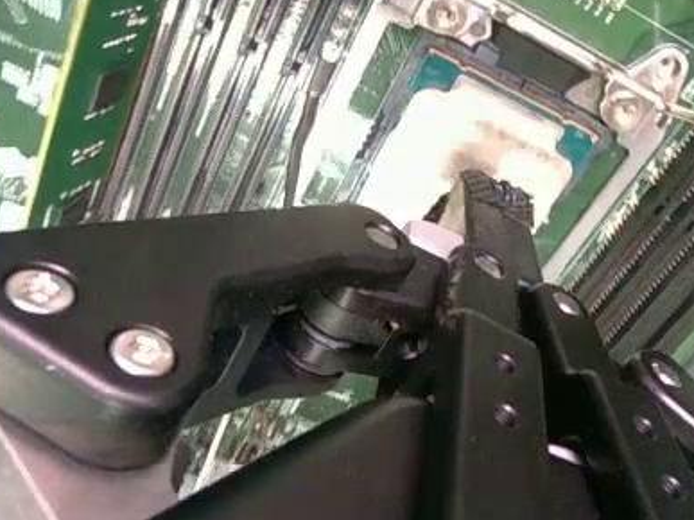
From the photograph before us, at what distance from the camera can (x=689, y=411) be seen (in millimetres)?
105

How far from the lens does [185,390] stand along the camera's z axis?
71mm

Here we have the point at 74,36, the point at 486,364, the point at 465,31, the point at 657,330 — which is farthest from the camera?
the point at 657,330

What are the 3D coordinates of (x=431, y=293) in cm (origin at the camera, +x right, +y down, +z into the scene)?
(1.4, 0.5, 11.7)

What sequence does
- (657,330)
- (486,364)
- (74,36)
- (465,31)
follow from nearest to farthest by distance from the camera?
(486,364) < (74,36) < (465,31) < (657,330)

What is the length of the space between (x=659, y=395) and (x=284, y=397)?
0.06 m

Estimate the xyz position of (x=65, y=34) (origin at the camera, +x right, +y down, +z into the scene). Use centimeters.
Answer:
(-6.3, -5.1, 16.8)

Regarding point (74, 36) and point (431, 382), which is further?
point (74, 36)

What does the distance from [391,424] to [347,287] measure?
2.9cm

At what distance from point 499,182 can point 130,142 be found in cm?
8.8

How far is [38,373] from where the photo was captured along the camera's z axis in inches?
2.60

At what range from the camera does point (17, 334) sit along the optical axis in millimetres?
66

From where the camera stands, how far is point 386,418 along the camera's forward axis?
8.2cm

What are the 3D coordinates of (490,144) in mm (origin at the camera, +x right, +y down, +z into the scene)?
(33, -27, 163)

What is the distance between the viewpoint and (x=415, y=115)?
0.527 ft

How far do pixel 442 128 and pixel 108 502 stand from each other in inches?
4.59

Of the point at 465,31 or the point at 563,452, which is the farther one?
the point at 465,31

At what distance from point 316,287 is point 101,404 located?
0.135 ft

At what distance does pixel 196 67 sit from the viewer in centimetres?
16.6

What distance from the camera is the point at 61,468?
68 mm

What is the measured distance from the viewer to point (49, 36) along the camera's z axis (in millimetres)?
169

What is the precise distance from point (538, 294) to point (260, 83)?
83mm
